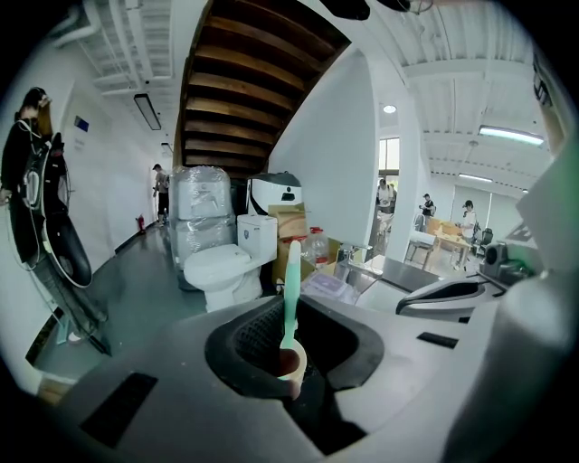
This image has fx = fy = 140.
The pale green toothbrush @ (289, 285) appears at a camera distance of 0.10m.
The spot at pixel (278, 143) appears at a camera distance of 1.84m.
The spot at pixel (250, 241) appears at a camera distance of 1.02m.
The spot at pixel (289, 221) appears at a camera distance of 1.15m.
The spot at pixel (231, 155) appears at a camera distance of 1.91m.
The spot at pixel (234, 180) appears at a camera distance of 2.11m.
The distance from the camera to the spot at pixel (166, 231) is 2.71m.
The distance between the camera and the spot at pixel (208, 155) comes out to 1.73m.
